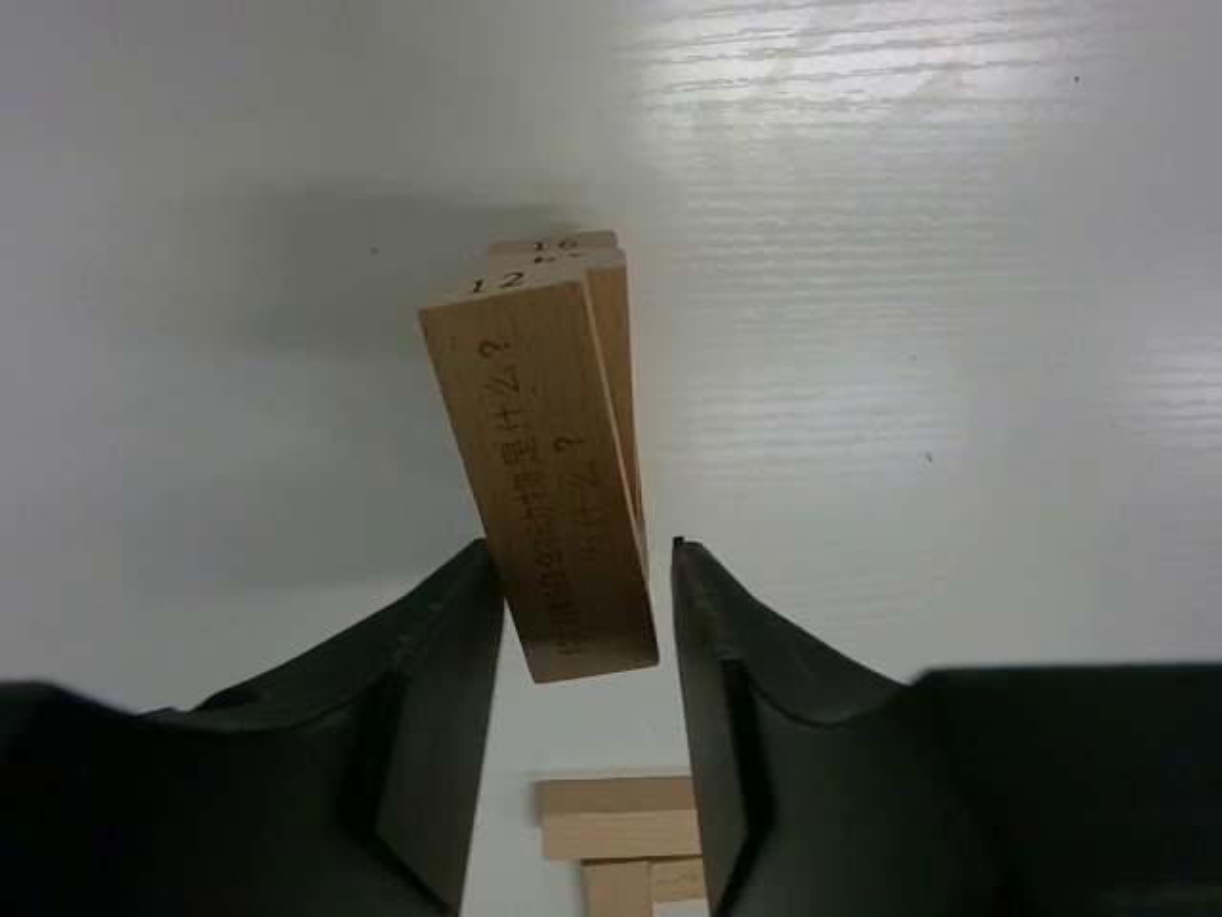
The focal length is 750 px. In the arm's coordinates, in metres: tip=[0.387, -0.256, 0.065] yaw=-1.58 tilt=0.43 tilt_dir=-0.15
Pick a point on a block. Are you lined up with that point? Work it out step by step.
Block: at (510, 335)
Where the gripper would land: (584, 552)
Error right in the picture ≈ -0.010 m
Error up in the picture ≈ 0.051 m
Picture right, in the arm's axes = (cos(yaw), sin(yaw)) = (cos(-1.58), sin(-1.58)) = (-0.009, -1.000)
Picture up, in the arm's axes = (-sin(yaw), cos(yaw)) = (1.000, -0.009)
Move = error right * picture right + error up * picture up = -0.010 * (-0.009, -1.000) + 0.051 * (1.000, -0.009) = (0.051, 0.010) m
Goal = tip + move = (0.387, -0.256) + (0.051, 0.010) = (0.438, -0.246) m
Length of the move = sqrt(0.051^2 + 0.010^2) = 0.052 m
Lined up (within 0.02 m)? 0.052 >= 0.02, so no
